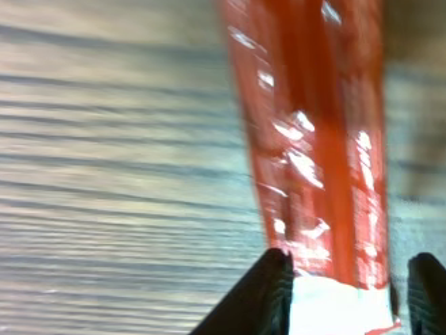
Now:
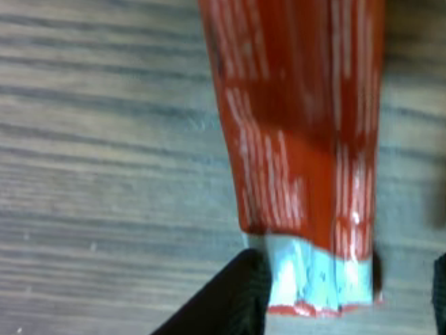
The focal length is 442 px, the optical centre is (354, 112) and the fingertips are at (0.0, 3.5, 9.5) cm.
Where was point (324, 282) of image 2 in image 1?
[347, 313]
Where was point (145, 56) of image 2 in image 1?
[190, 131]
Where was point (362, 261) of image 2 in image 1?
[380, 290]
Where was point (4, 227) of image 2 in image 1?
[71, 273]
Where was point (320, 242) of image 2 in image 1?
[343, 277]
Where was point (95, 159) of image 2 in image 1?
[148, 214]
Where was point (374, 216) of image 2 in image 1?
[388, 250]
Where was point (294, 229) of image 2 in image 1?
[321, 269]
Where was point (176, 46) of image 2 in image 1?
[214, 122]
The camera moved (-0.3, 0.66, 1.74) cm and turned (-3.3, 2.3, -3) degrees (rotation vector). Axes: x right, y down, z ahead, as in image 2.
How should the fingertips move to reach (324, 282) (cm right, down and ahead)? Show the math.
Same point in image 1: (347, 313)
Lens distortion: small
Without the rotation = (347, 313) rotated by (3.3, -2.3, 3) degrees = (320, 282)
Shift in x = 320 - 324 = -4 px, too small to triangulate
Depth ≈ 9.9 cm
Right of the camera = (x - centre x) · depth / focal length = (324 - 354) · 9.9 / 442 = -0.7 cm
Down from the camera = (y - centre y) · depth / focal length = (282 - 112) · 9.9 / 442 = 3.8 cm
From the fingertips = (right, down, depth) - fingertips = (-0.7, 3.8, 9.9) - (0.0, 3.5, 9.5) = (-0.7, 0.3, 0.4) cm
If I closed now, would that point be between the fingertips? yes
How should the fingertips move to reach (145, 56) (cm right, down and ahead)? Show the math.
Same point in image 1: (190, 131)
Lens distortion: small
Without the rotation = (190, 131) rotated by (3.3, -2.3, 3) degrees = (169, 96)
Shift in y = 96 - 56 = 40 px
Pixels from centre = 96 - 112 = -16 px
Depth = (focal length · move down - pixels from centre · move ahead) / shift = (442 · 0.66 - (-16) · 1.74) / 40 = (291.72 - (-27.84)) / 40 = 319.56 / 40 = 8.0 cm
Right of the camera = (x - centre x) · depth / focal length = (145 - 354) · 8.0 / 442 = -3.8 cm
Down from the camera = (y - centre y) · depth / focal length = (56 - 112) · 8.0 / 442 = -1.0 cm
From the fingertips = (right, down, depth) - fingertips = (-3.8, -1.0, 8.0) - (0.0, 3.5, 9.5) = (-3.8, -4.5, -1.5) cm
If I closed now, would that point be between the fingertips? no
